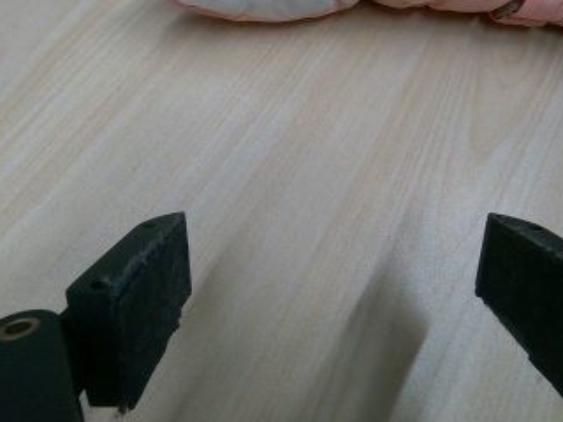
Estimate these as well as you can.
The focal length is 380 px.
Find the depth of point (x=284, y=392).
10.4 cm
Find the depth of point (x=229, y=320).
11.0 cm
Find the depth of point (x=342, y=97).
14.2 cm
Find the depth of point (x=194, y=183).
12.4 cm
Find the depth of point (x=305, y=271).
11.7 cm
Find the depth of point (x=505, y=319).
8.2 cm
